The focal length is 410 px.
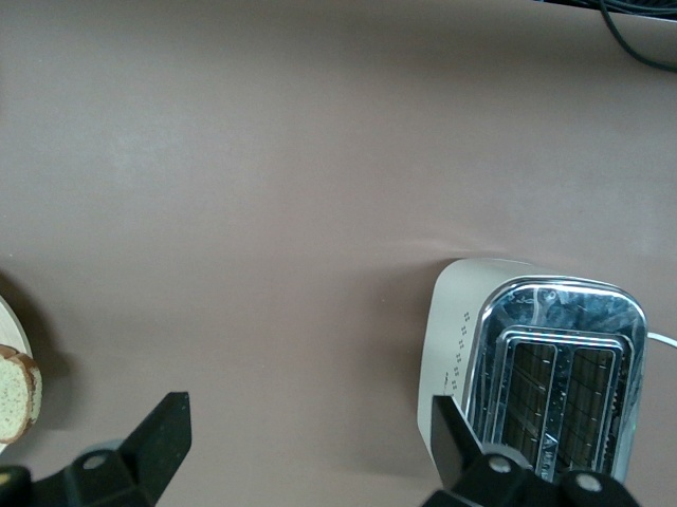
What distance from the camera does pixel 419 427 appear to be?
19.99 inches

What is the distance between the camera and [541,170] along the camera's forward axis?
51.2 centimetres

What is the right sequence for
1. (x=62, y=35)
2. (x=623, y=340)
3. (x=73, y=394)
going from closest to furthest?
1. (x=623, y=340)
2. (x=62, y=35)
3. (x=73, y=394)

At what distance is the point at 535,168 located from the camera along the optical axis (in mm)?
512

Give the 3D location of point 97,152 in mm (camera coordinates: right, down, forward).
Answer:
(-294, -124, 491)

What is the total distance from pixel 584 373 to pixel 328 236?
30.8cm

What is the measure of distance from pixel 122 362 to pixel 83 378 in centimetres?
5.5

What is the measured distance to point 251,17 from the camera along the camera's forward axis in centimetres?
48.1

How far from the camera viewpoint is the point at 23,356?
0.47m

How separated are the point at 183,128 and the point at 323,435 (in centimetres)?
42.7

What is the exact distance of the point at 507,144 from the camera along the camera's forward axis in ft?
1.66

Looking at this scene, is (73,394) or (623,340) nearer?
(623,340)

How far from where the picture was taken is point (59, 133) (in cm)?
48.7

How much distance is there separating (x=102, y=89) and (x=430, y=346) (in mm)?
495

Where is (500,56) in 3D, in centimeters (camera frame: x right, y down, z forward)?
(19.5, -24.4, 49.7)

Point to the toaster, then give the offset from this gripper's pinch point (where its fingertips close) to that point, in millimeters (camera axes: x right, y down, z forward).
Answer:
[541,364], offset (191, 39, 203)

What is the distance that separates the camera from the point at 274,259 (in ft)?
1.68

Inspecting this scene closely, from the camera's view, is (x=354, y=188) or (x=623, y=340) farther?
(x=354, y=188)
